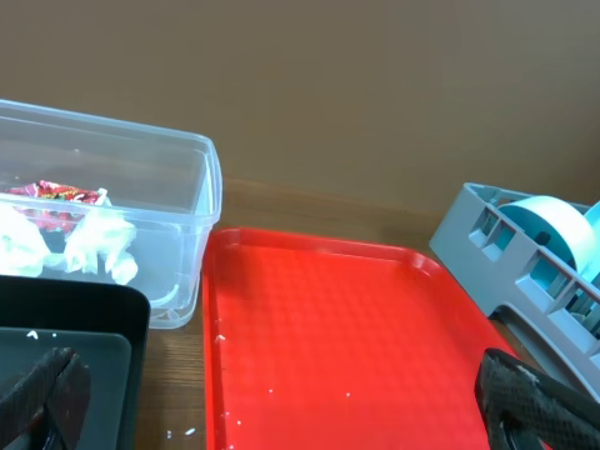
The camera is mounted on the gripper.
To be level with the black tray at (86, 316), the gripper must still advance 168 millimeters.
Along the gripper's pointing direction, the red tray at (350, 335) lies ahead of the fingertips by 221 millimeters.
